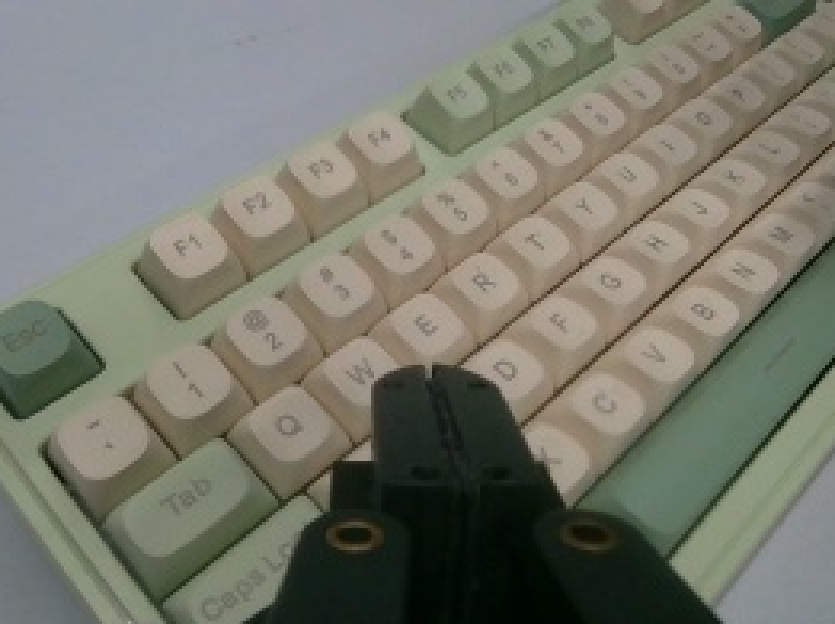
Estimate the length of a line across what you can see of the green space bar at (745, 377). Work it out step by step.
Actual span ≈ 1.7 cm
Endpoints: (724, 357), (784, 415)
Span in pixels = √((784 - 724)² + (415 - 357)²) = 83 px
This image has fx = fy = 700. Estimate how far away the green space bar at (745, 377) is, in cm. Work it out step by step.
Distance from the camera = focal length × actual span / span in pixels = 700 × 1.7 / 83 = 14.3 cm
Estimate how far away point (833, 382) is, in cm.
15.4
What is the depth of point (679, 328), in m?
0.155
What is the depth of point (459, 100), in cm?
18.1
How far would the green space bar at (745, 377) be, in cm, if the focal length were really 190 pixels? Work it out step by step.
Distance from the camera = focal length × actual span / span in pixels = 190 × 1.7 / 83 = 3.9 cm
